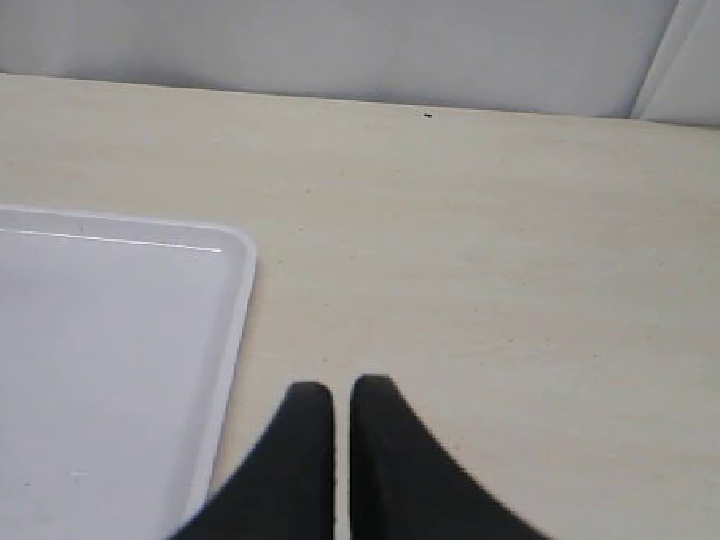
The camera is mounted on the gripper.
**Question:** Looking at this photo, what's the depth of the point at x=34, y=451? Tell me briefly.
**Answer:** Around 345 mm.

**Question:** what depth is the point at x=199, y=461 at
Tell me briefly.
**Answer:** Around 343 mm.

**Question:** What distance separates the point at x=292, y=450 from the camera? Tell me briefly.
**Answer:** Estimated at 92 mm.

**Question:** Which of the point at x=421, y=488 and the point at x=59, y=53 is at the front, depth-wise? Tell me briefly.
**Answer:** The point at x=421, y=488, it seems.

**Question:** what's the real distance the point at x=669, y=456 to the point at x=292, y=450
Tell me briefly.
**Answer:** Around 342 mm, point to point.

**Question:** How distant is the point at x=421, y=488 from the point at x=34, y=451? Answer in a sentence.
**Answer:** My estimate is 307 mm.

